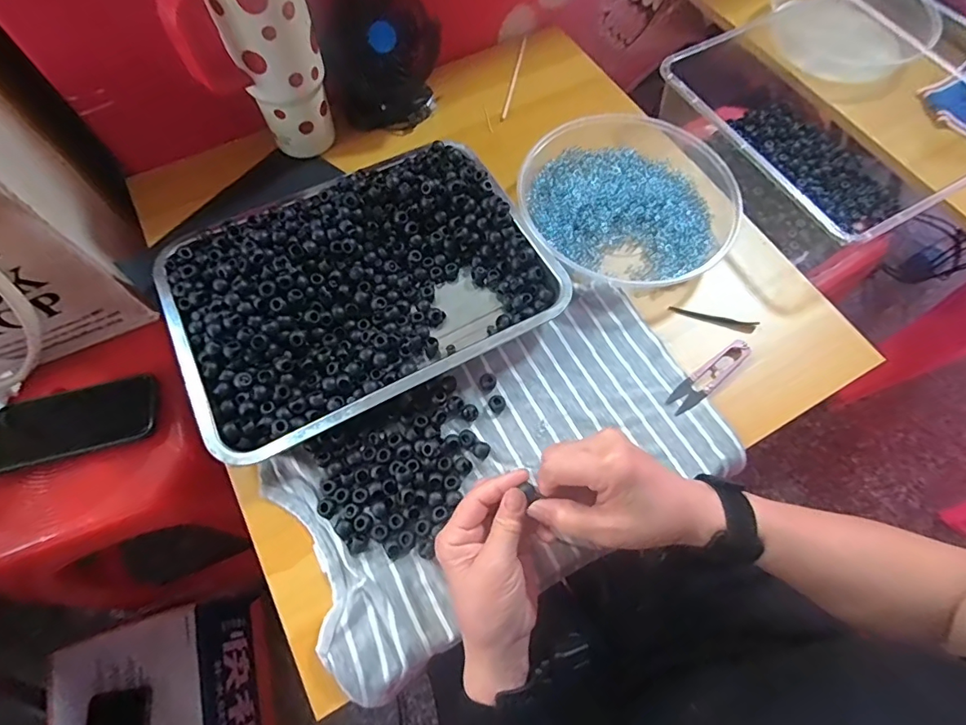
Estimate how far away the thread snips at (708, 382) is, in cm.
46.4
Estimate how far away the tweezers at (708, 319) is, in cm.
49.6
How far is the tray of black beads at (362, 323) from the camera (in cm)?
47.1
